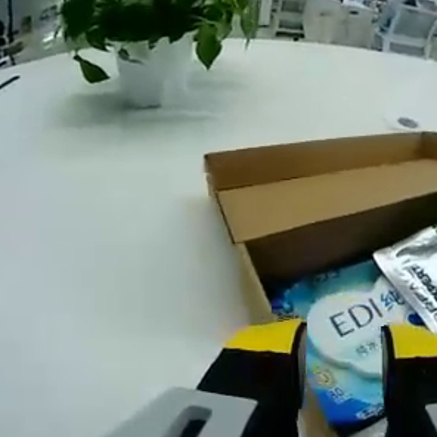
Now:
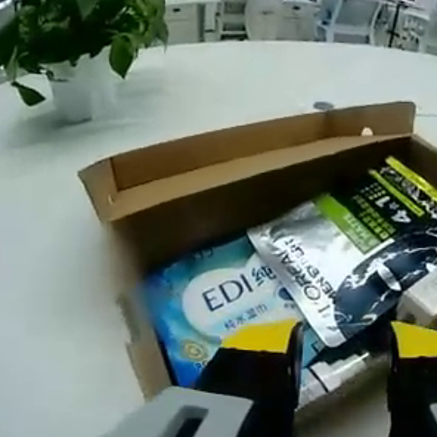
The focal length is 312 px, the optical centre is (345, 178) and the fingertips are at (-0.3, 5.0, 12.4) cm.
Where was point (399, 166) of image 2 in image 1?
out of view
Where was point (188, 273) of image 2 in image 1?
[310, 296]
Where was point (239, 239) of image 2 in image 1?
[365, 262]
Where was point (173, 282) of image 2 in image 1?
[295, 305]
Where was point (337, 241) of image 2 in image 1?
out of view
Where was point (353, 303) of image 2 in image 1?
out of view
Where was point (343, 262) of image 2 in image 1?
out of view
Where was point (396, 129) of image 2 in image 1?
out of view
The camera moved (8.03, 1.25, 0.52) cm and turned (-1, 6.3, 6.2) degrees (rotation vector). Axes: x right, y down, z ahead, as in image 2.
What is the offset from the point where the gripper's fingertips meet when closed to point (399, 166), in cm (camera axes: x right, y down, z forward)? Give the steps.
In image 1: out of view, so can't triangulate
Depth ≈ 29.9 cm
Right of the camera = (x - centre x) * depth / focal length = (399 - 345) * 29.9 / 312 = 5.2 cm
Down from the camera = (y - centre y) * depth / focal length = (166 - 178) * 29.9 / 312 = -1.1 cm
Offset = (right, down, depth) - fingertips = (5.2, -1.1, 29.9) - (-0.3, 5.0, 12.4) = (5.5, -6.1, 17.5) cm
Would the fingertips close on that exact spot? no
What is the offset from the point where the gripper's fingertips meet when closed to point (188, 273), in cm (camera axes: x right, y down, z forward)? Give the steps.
In image 1: (310, 296)
Lens distortion: too large to triangulate
Depth ≈ 20.7 cm
Right of the camera ≈ -11.9 cm
Down from the camera ≈ 7.2 cm
Offset = (right, down, depth) - fingertips = (-11.9, 7.2, 20.7) - (-0.3, 5.0, 12.4) = (-11.6, 2.2, 8.3) cm
Would the fingertips close on that exact spot? no
